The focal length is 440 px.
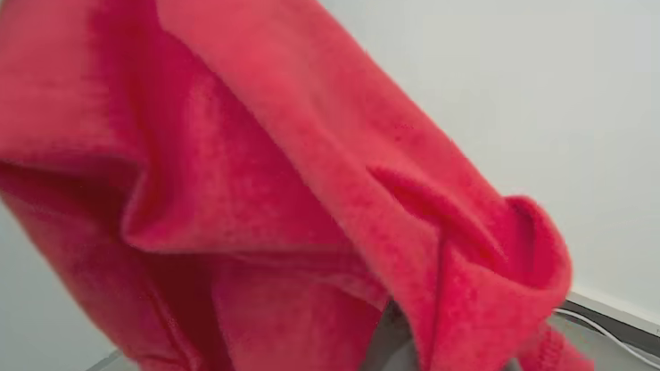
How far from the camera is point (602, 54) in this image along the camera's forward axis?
0.461 metres

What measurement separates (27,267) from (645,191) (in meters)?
0.690

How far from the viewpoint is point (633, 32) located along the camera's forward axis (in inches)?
16.82

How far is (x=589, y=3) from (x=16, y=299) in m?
0.689

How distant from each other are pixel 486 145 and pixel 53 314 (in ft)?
1.911

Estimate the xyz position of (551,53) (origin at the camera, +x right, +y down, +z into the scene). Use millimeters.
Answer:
(269, -163, 512)

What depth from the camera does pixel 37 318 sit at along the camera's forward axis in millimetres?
533

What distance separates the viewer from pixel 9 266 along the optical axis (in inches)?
19.75

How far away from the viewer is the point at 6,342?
1.696 ft

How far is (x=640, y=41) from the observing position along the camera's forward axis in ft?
1.391

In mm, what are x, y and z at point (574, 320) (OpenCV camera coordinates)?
(367, 204, 600)

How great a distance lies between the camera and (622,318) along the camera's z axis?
0.544 metres

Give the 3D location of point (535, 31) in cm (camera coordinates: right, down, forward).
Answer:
(25.0, -19.0, 51.9)

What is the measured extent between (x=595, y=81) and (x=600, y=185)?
0.131 meters

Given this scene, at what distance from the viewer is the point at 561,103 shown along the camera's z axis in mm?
522

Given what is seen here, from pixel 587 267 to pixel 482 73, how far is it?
0.313 meters

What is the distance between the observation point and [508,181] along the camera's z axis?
0.630 meters
